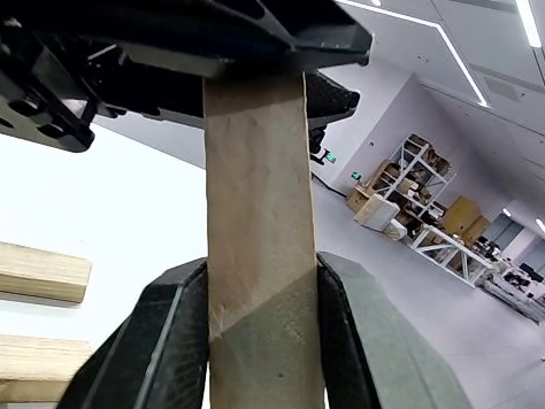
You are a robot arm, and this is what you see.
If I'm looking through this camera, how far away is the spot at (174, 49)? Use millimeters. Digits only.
89
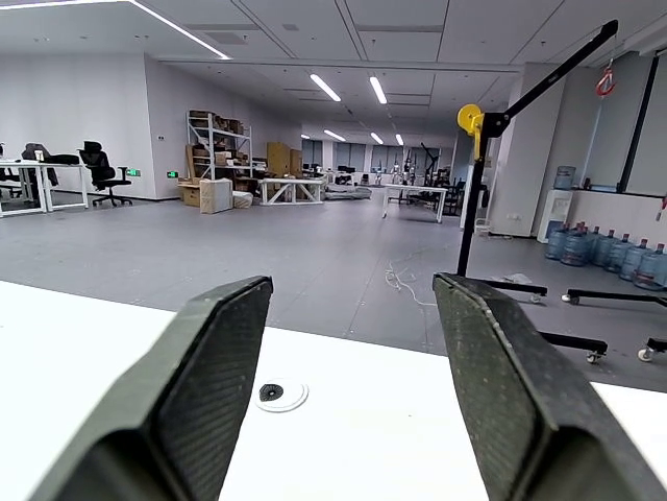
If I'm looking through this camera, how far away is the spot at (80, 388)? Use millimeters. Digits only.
339
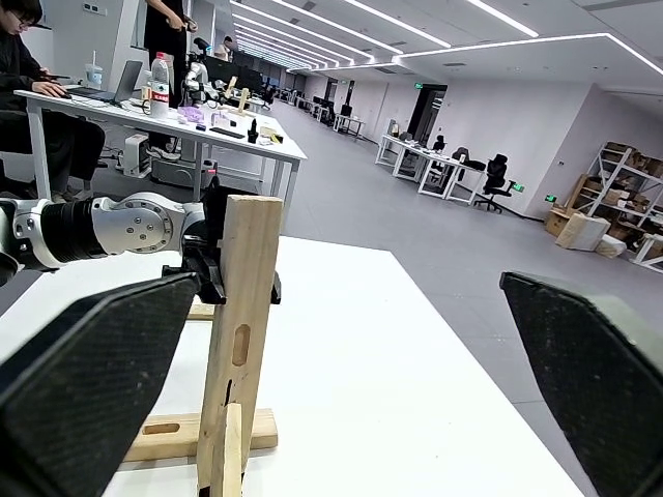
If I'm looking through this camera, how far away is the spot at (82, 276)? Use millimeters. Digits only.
495
